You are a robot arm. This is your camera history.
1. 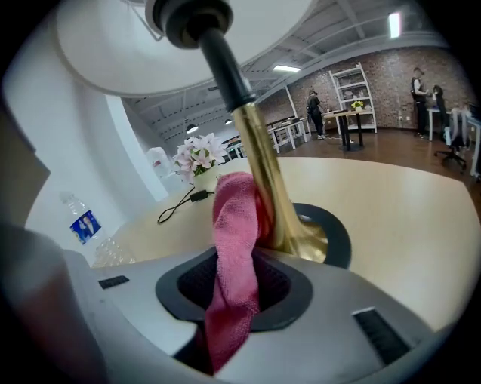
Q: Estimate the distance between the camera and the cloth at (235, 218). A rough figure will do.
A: Roughly 3 inches.
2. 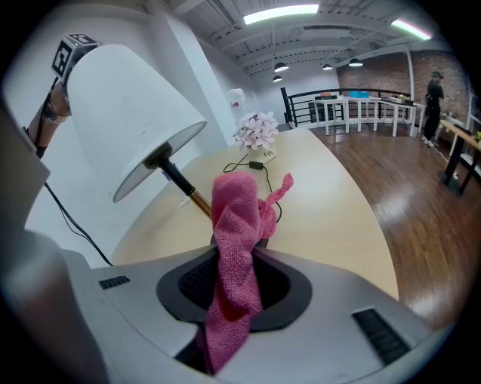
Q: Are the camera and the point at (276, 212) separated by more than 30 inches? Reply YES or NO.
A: NO
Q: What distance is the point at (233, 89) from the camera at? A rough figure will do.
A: Around 51 inches.
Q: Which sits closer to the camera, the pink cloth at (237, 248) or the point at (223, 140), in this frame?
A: The closer one is the pink cloth at (237, 248).
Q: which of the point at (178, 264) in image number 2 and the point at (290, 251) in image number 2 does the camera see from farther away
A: The point at (290, 251) in image number 2 is the more distant one.
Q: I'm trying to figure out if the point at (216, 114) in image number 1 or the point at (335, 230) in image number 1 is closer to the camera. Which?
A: It's the point at (335, 230) in image number 1.
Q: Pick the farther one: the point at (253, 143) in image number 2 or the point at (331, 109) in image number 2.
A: The point at (331, 109) in image number 2 is the more distant one.
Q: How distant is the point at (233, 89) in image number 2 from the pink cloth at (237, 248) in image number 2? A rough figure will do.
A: Around 77 inches.
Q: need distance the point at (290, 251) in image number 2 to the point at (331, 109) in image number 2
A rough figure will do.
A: Around 147 inches, point to point.
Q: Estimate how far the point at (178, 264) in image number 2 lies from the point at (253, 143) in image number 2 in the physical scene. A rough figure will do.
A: Best guess: 16 inches.
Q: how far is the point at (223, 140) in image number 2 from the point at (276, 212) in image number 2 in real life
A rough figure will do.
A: Estimated: 45 inches.
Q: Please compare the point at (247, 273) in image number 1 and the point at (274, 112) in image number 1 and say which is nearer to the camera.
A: the point at (247, 273) in image number 1
